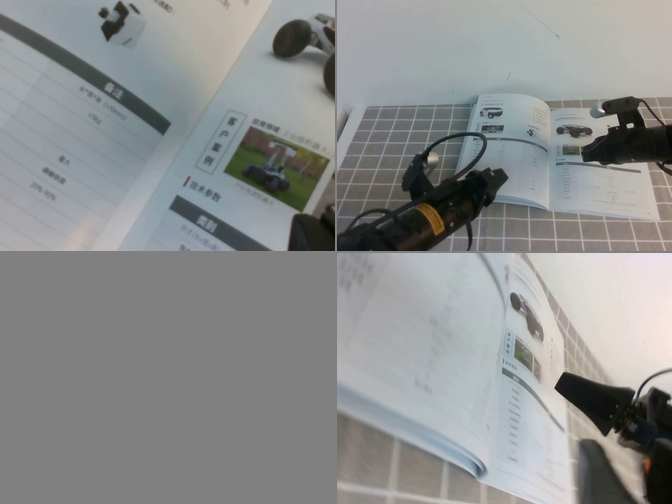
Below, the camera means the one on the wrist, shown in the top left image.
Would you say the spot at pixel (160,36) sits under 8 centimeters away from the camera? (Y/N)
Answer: N
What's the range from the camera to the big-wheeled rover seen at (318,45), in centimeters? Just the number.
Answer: 18.4
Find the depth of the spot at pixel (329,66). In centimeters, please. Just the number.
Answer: 17.7
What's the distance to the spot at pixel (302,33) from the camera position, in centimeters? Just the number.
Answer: 19.0
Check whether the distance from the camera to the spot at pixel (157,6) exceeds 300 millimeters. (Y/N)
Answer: N
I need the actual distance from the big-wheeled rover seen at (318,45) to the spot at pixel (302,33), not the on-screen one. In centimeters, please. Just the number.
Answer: 1.1
